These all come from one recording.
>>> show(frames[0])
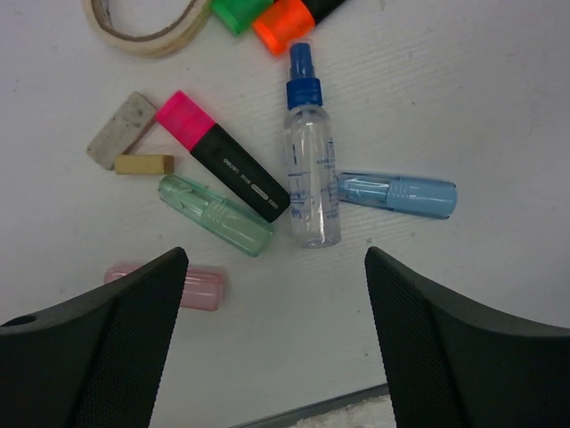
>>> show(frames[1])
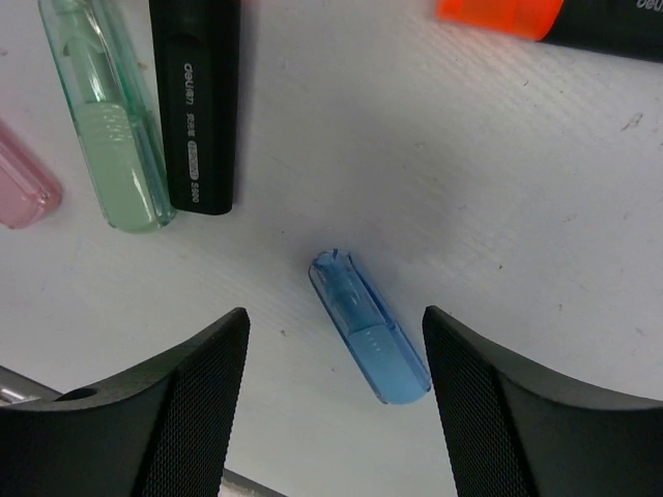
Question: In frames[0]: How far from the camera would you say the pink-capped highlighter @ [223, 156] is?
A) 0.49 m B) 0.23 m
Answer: B

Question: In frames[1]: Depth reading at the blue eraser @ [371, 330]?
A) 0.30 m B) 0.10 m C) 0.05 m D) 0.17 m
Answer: D

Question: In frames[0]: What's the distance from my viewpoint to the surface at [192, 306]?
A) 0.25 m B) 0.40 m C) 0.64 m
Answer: A

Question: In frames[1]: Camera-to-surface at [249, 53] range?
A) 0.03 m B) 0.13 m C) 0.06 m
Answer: B

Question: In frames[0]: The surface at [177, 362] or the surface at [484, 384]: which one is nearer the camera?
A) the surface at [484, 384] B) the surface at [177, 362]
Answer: A

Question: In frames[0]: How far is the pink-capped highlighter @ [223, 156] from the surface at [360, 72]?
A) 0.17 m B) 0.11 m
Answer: B

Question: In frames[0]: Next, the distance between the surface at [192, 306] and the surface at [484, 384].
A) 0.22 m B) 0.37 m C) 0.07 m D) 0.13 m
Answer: A

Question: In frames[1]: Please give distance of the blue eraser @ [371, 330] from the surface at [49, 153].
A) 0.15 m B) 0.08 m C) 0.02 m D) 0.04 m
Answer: A

